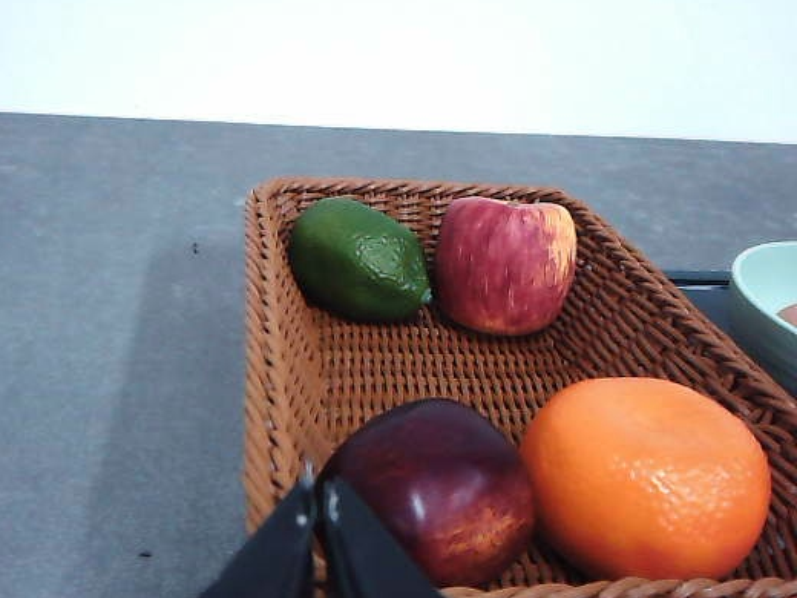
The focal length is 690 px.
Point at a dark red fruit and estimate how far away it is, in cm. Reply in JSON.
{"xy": [434, 489], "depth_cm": 19.9}
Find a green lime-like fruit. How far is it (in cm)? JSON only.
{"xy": [357, 261], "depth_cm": 34.9}
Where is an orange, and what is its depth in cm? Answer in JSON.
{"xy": [646, 477], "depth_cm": 21.0}
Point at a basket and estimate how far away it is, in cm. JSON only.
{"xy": [276, 367], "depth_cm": 24.5}
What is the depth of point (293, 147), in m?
0.657
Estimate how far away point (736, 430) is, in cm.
22.5
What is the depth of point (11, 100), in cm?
67.0
